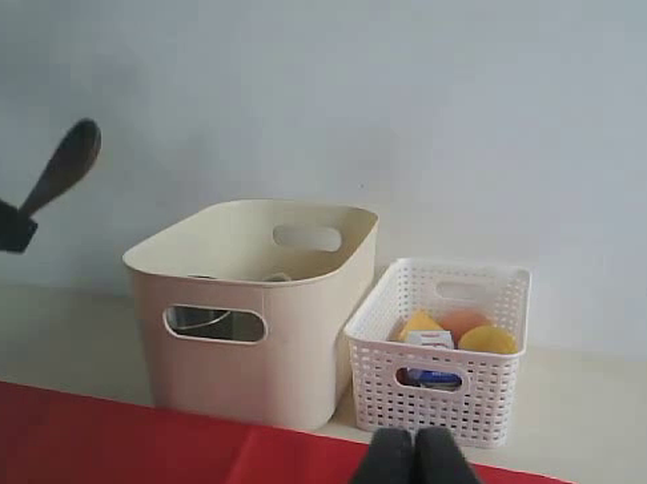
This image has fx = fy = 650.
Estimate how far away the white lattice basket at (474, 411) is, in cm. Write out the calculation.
Real span ≈ 13.3 cm
Edge pixels: (350, 343), (520, 359)
Apparent span = √((520 - 350)² + (359 - 343)²) = 171 px
Distance = focal length · real span / apparent span = 650 · 13.3 / 171 = 50.6 cm
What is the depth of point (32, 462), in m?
0.485
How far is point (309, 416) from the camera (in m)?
0.542
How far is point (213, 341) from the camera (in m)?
0.496
